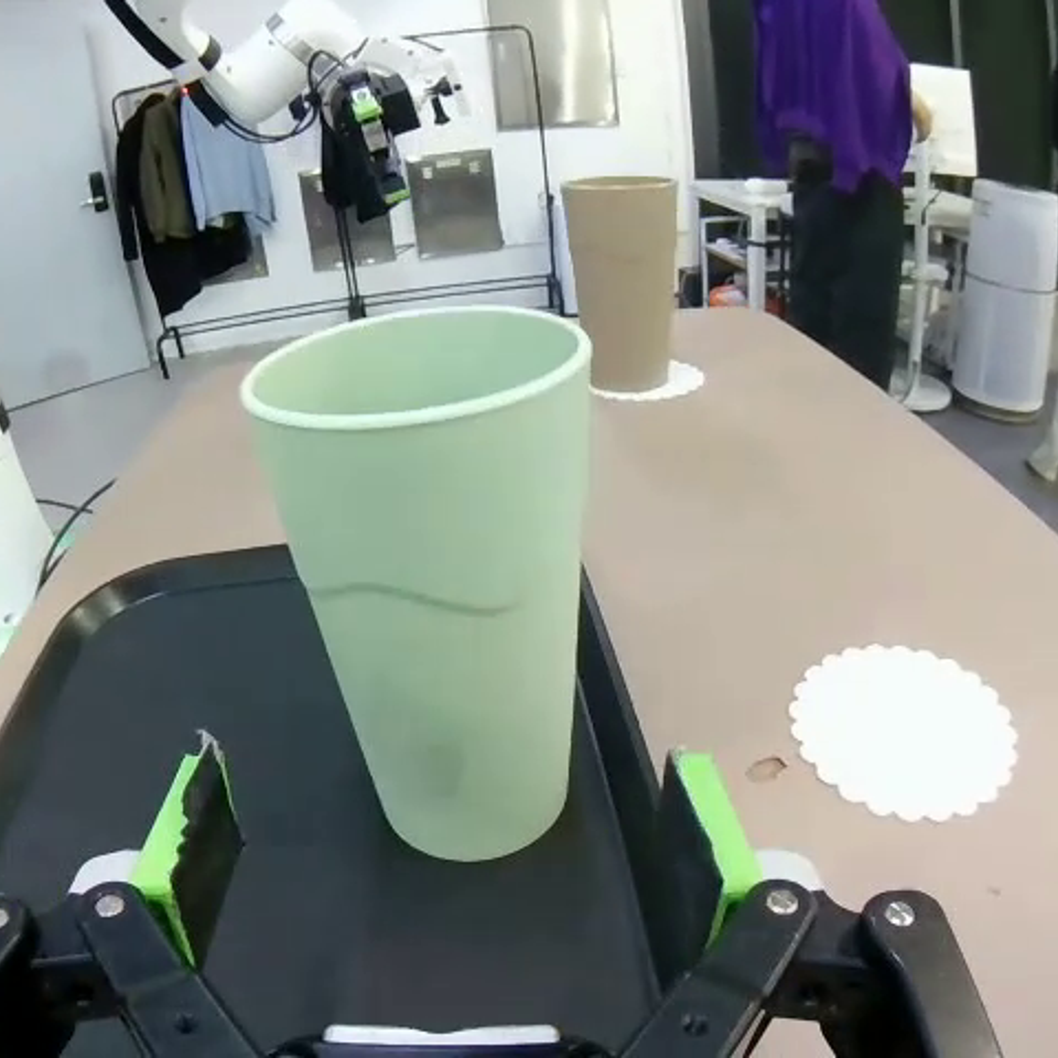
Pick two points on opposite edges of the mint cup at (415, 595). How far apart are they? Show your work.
Physical size ≈ 16.6 cm
Edges: (415, 311), (415, 847)
Size in the image = 847 − 311 = 536 px
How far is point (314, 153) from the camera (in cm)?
350.9
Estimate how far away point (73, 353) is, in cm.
377.0
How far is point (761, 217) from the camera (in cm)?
245.6
